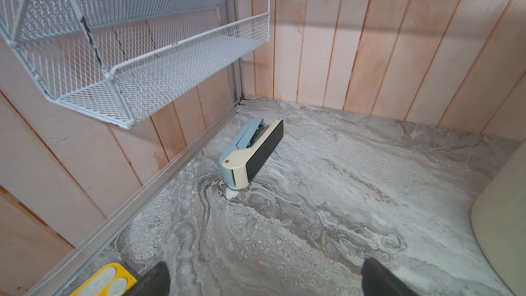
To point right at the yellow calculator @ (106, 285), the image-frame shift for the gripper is down.
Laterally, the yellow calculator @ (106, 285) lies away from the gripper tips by 15.6 centimetres left.
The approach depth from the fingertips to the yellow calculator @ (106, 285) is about 6.2 centimetres.
